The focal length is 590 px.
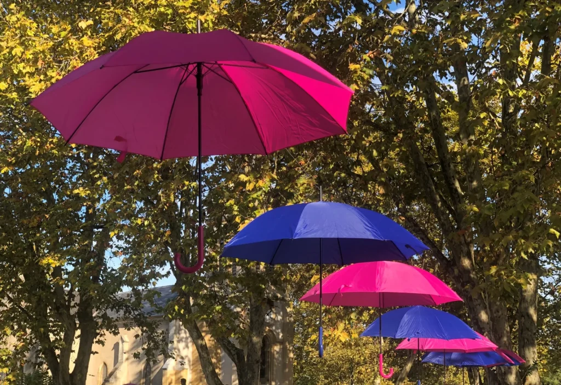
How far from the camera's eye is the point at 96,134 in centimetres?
447

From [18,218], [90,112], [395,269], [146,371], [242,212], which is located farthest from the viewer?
[146,371]

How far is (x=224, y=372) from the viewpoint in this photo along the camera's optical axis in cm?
2991

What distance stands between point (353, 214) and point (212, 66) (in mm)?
2212

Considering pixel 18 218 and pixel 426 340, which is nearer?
pixel 426 340

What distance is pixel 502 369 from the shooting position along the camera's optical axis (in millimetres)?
10391

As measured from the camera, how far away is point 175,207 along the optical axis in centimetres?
1526

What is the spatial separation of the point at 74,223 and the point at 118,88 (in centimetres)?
1506

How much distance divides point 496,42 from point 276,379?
23.1 m

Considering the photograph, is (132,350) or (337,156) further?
(132,350)

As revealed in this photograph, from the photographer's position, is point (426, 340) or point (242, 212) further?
point (242, 212)

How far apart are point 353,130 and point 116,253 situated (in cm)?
908

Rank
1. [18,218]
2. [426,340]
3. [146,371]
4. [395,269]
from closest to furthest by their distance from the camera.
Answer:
[395,269], [426,340], [18,218], [146,371]

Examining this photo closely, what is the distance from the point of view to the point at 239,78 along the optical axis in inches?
174

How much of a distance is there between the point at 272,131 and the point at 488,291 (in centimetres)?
598

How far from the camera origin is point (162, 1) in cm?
1152

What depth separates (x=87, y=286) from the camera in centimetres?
1605

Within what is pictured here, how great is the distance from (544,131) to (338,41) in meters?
5.09

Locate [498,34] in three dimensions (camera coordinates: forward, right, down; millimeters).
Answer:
(8516, 3164, -2287)

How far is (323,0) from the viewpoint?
11.7 metres

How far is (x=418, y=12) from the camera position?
39.0ft

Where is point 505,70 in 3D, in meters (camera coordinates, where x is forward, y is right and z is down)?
(10.37, 3.97, -2.16)

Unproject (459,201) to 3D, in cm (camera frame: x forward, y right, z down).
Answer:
(1127, 344, 17)
